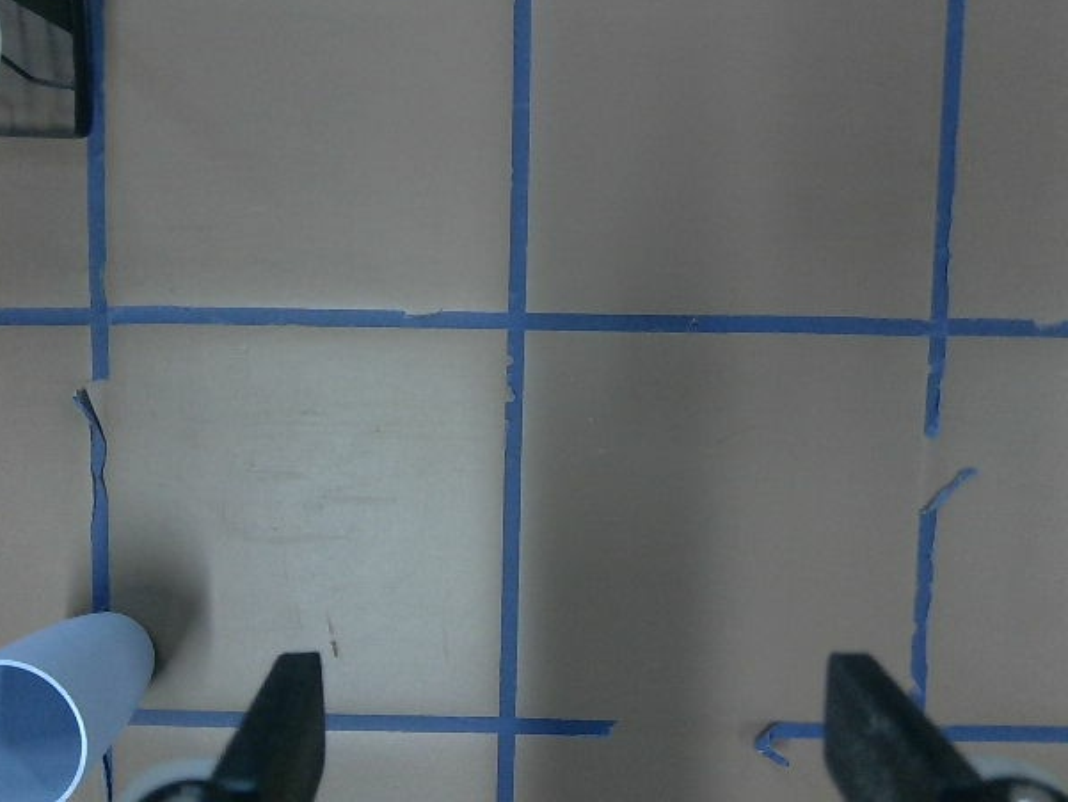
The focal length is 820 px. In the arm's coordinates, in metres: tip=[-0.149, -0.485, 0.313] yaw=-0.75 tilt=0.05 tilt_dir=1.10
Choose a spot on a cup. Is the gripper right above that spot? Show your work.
Cup: at (31, 713)
Going straight down, the gripper lands at: (534, 446)
Error right in the picture ≈ -0.275 m
Error up in the picture ≈ -0.136 m
Picture right, in the arm's axes = (cos(yaw), sin(yaw)) = (cos(-0.75), sin(-0.75)) = (0.732, -0.682)
Picture up, in the arm's axes = (-sin(yaw), cos(yaw)) = (0.682, 0.732)
Move = error right × picture right + error up × picture up = -0.275 × (0.732, -0.682) + (-0.136) × (0.682, 0.732) = (-0.294, 0.088) m
Target = tip + move = (-0.149, -0.485) + (-0.294, 0.088) = (-0.443, -0.397) m
Distance to move = √((-0.294)² + 0.088²) = 0.307 m
Lined up (within 0.02 m)? 0.307 ≥ 0.02, so no
